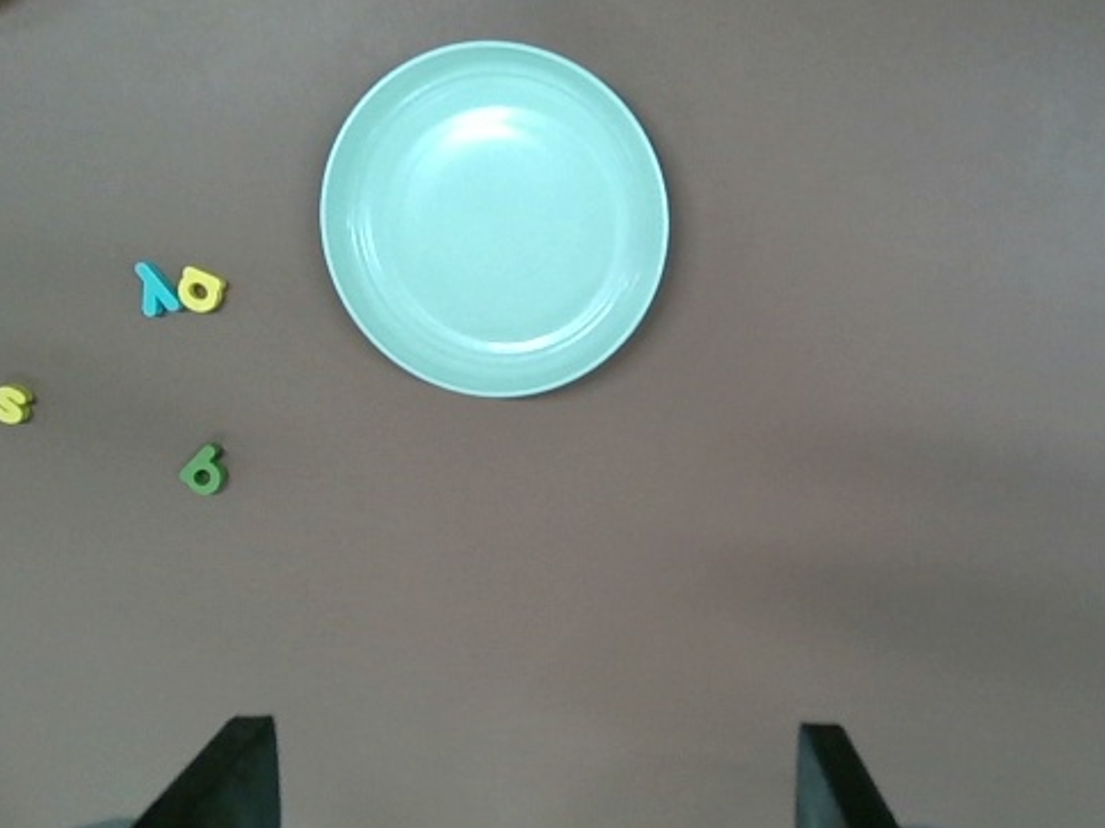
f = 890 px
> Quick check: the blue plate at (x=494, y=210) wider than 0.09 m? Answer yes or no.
Yes
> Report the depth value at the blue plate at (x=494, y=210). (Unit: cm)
Roughly 51.9 cm.
